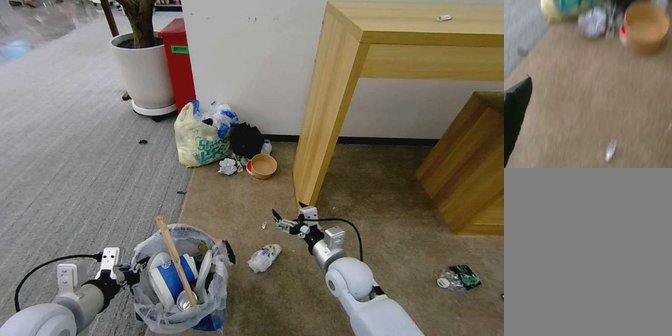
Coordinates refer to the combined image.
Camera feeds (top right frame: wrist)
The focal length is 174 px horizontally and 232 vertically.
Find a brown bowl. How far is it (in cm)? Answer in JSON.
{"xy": [646, 25], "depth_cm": 59.0}
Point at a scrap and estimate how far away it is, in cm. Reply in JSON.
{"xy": [611, 150], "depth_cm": 38.2}
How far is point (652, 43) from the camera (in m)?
0.52
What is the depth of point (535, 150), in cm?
40.4
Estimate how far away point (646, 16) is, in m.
0.59
